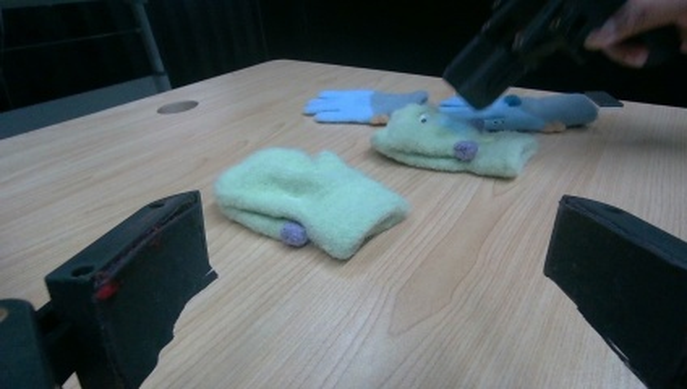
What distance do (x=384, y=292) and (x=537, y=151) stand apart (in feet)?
0.624

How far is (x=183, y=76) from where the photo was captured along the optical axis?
1632 millimetres

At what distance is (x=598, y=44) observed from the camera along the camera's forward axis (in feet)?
0.703

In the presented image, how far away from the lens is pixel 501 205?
0.223 metres

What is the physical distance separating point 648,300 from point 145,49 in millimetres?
1914

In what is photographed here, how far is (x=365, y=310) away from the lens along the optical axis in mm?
162

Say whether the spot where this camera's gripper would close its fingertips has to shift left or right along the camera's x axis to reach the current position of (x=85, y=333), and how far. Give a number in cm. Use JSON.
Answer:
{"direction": "left", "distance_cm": 5.4}

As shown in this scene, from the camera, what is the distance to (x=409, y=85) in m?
0.458

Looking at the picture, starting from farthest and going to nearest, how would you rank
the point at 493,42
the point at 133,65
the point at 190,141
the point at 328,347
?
the point at 133,65
the point at 190,141
the point at 493,42
the point at 328,347

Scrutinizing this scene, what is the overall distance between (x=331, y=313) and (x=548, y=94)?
0.371 metres

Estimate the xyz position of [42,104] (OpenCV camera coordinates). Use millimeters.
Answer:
(-1158, -348, 1343)

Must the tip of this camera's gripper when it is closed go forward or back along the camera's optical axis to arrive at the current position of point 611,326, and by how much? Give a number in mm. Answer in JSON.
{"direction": "back", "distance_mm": 44}

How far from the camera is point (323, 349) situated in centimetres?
14.6

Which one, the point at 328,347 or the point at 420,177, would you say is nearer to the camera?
the point at 328,347

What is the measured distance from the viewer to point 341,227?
187 mm

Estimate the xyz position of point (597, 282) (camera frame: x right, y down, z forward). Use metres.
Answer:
(0.053, 0.018, 0.072)

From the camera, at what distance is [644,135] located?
0.293 metres

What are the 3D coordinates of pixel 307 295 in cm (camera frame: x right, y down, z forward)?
(-1.8, 4.9, 17.1)

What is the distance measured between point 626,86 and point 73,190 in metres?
0.561

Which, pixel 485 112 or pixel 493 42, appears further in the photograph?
pixel 485 112

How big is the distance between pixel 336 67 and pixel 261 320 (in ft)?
1.576

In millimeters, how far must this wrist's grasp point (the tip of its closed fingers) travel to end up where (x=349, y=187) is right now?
104

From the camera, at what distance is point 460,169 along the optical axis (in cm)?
25.8

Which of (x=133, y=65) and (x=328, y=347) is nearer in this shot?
(x=328, y=347)

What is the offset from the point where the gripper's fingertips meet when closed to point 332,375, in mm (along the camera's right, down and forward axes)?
(-14, 63, 23)

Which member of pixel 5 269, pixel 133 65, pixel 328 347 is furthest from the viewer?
pixel 133 65

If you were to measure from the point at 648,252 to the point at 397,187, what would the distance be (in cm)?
18.9
